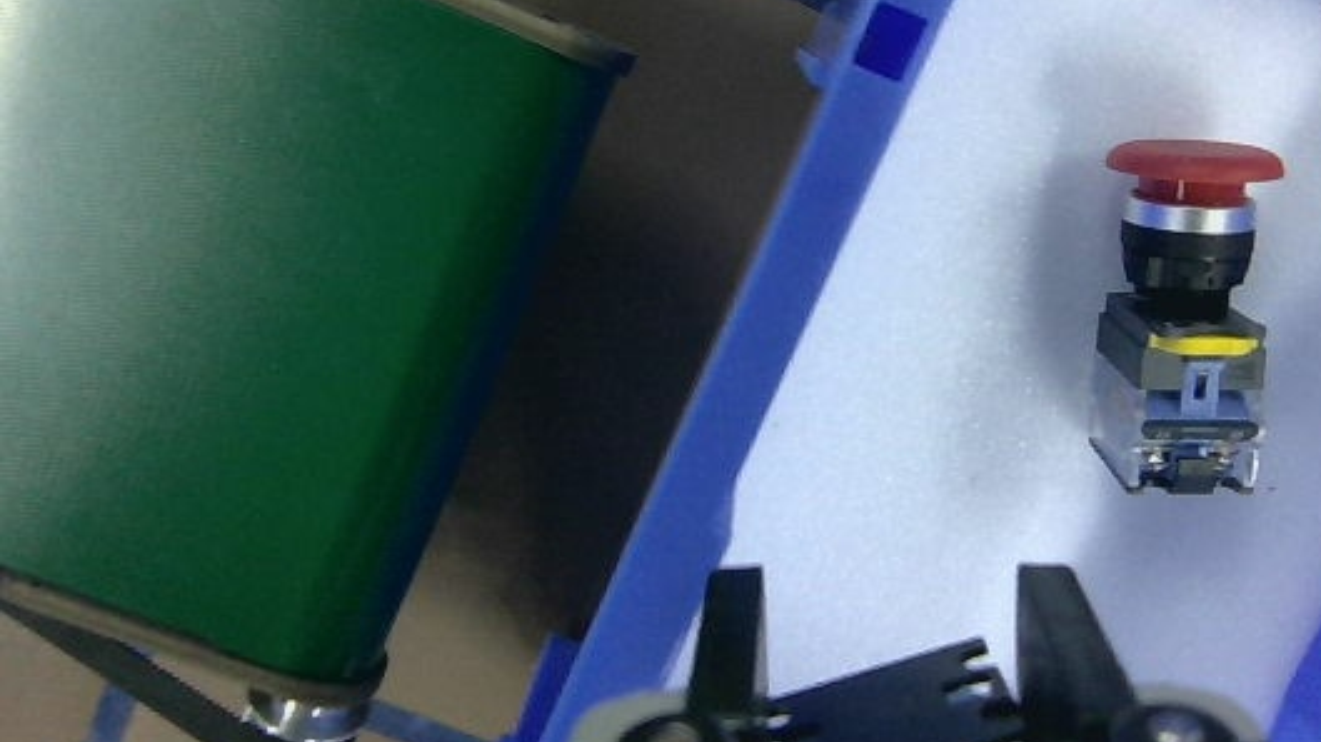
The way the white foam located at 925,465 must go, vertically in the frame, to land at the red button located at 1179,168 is up.
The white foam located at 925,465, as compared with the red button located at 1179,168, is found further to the left in the image.
